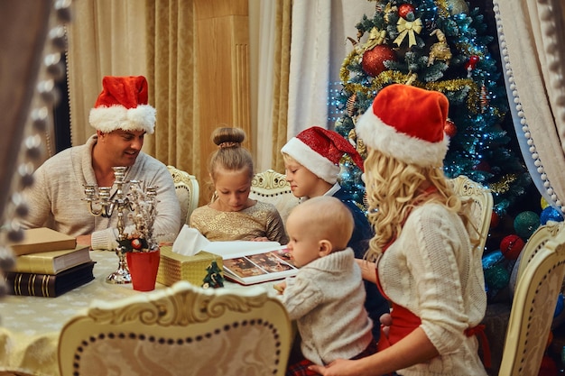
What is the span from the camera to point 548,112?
2.91 metres

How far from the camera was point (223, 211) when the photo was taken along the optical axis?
315 cm

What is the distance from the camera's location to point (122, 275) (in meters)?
2.13

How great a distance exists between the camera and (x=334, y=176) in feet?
9.05

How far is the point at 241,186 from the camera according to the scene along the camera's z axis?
3.06 meters

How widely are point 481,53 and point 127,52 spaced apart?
2903 millimetres

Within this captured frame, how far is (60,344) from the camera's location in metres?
1.20

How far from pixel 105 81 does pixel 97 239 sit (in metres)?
0.86

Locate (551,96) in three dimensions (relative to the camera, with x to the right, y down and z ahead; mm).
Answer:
(1180, -401, 2834)

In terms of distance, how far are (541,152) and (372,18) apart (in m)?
1.19

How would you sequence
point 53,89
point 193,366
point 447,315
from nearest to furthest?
point 53,89, point 193,366, point 447,315

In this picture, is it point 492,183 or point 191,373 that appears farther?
point 492,183

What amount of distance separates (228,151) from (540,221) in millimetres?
1614

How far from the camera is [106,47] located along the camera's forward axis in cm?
511

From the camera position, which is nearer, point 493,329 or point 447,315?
point 447,315

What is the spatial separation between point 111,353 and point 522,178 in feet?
9.05

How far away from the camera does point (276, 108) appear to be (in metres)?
4.25

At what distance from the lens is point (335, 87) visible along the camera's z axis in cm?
407

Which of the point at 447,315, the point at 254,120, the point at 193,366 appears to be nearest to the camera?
the point at 193,366

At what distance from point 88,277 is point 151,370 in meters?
0.98

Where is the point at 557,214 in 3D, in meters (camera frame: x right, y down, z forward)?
(1.31, 0.12, 3.07)

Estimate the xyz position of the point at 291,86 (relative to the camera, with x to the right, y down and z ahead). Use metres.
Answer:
(0.06, -0.65, 4.11)
